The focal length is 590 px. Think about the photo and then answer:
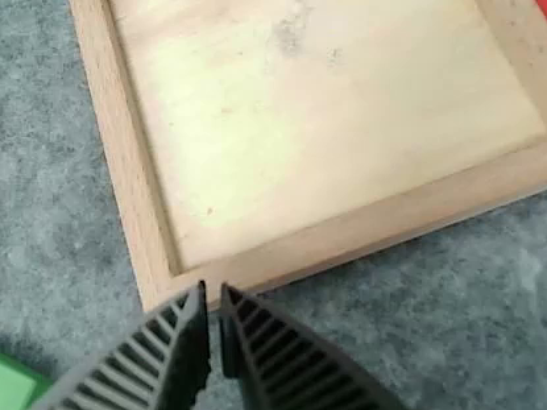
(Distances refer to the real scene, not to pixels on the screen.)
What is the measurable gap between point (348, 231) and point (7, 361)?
94mm

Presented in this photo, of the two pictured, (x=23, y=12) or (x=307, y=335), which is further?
(x=23, y=12)

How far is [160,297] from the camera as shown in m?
0.150

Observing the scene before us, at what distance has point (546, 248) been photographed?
13.5cm

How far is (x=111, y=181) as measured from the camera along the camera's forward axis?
166mm

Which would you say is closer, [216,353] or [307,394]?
[307,394]

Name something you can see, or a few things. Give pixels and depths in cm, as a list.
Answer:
- wooden tray [127,152]: 16.5 cm

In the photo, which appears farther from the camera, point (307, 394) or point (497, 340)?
point (497, 340)

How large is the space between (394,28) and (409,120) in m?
0.027

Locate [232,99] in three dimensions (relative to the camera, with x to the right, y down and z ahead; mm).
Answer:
(-12, -30, 167)

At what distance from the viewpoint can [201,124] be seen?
167 millimetres

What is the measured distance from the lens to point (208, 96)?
6.67 inches

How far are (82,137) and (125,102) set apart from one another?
0.055 feet

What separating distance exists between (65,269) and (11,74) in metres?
0.068

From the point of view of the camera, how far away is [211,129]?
0.166 meters

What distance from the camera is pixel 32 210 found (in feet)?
0.553

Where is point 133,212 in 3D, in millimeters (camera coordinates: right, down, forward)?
(-37, 2, 159)

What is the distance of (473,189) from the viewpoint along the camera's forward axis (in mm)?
139
